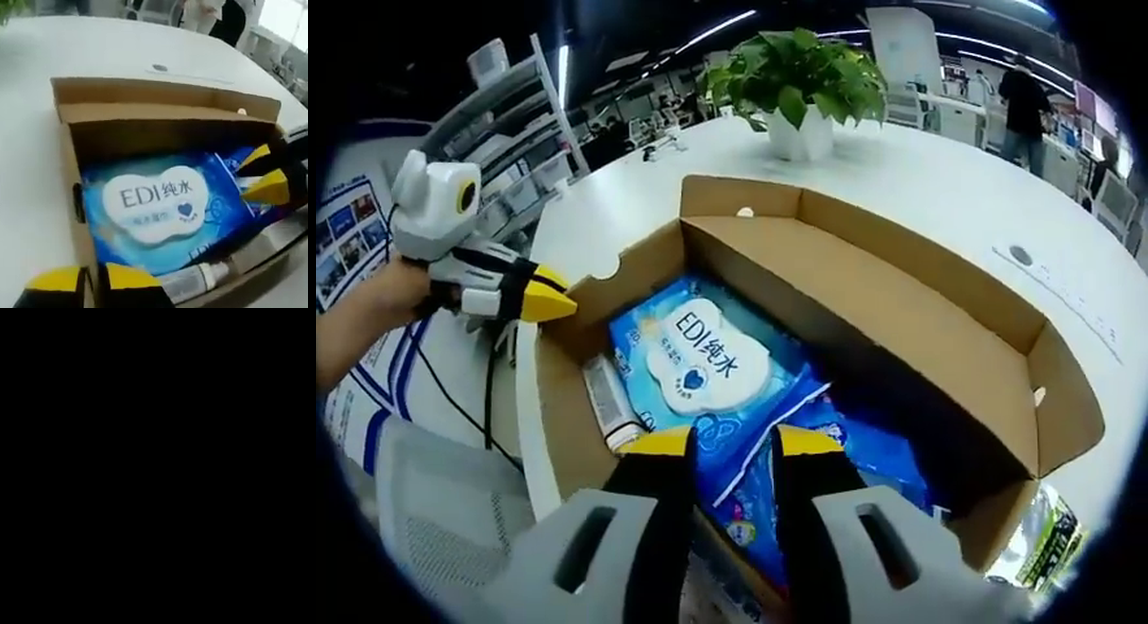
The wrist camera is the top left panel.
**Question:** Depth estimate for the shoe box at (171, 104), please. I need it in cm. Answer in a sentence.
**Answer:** The z-distance from the camera to the shoe box at (171, 104) is 38.6 centimetres.

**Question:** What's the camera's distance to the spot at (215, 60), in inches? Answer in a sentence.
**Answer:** Looking through the camera, the spot at (215, 60) is about 29.9 inches away.

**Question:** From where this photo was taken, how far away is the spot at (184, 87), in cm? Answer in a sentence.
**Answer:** The estimated depth of the spot at (184, 87) from the camera is 38.7 centimetres.

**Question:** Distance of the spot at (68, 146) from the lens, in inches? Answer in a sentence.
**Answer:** The estimated depth of the spot at (68, 146) from the camera is 6.1 inches.

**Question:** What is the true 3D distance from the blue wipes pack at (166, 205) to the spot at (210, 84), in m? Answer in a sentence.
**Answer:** From the blue wipes pack at (166, 205) to the spot at (210, 84) it is 0.440 metres.

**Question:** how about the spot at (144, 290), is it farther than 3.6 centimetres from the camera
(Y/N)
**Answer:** Y

